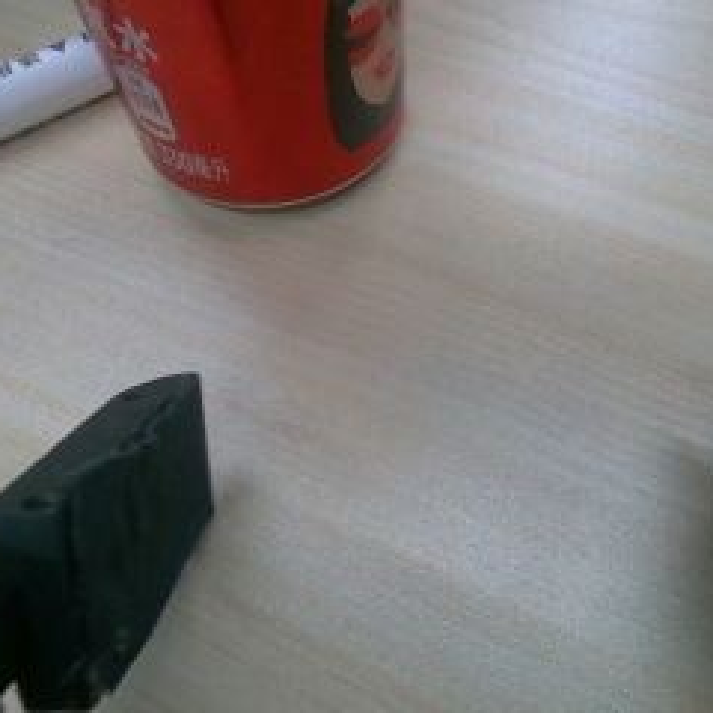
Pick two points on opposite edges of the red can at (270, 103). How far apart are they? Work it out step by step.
True size ≈ 5.2 cm
Opposite edges: (123, 103), (402, 103)
Size in pixels = 402 - 123 = 279 px
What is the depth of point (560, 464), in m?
0.106
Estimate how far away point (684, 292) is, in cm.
12.2
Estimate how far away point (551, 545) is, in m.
0.100
